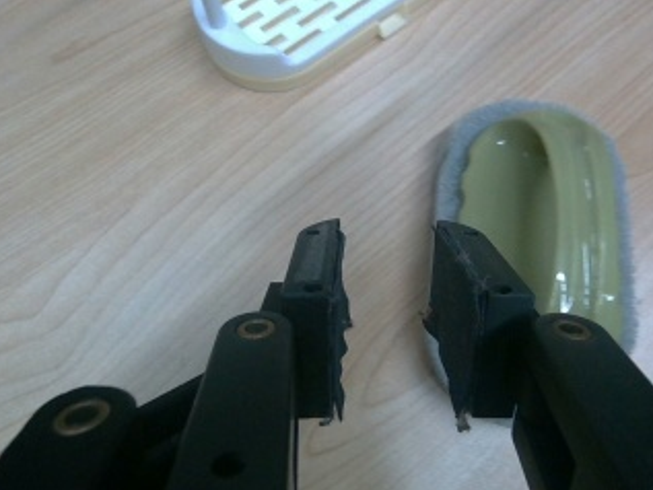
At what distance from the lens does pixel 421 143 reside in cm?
21.1

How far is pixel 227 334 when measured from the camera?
0.07 meters

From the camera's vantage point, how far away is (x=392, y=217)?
20.1 cm

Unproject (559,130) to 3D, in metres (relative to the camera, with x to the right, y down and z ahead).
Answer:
(0.082, -0.040, 0.154)

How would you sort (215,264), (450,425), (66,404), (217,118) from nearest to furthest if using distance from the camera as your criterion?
(66,404) < (450,425) < (215,264) < (217,118)

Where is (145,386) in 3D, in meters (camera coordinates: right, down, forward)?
(-0.073, 0.057, 0.183)

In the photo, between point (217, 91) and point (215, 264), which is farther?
point (217, 91)

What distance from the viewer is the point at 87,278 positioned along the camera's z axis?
0.20 metres

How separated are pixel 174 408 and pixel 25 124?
0.21m

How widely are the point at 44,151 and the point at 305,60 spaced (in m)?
0.13

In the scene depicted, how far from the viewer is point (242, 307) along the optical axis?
0.625 feet

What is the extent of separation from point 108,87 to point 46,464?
215mm

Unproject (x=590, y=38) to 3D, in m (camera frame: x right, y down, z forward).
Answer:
(0.138, -0.109, 0.226)

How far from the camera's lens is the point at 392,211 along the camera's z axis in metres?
0.20

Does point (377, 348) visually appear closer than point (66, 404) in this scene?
No

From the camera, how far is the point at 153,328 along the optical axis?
0.19 m

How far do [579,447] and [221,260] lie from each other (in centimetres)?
16.4

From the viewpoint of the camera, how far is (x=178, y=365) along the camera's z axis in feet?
0.61

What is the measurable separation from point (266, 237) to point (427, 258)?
72mm

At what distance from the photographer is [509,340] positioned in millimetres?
76

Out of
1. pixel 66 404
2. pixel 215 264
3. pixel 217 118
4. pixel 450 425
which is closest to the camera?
pixel 66 404

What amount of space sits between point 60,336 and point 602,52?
291 mm

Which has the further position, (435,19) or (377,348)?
(435,19)
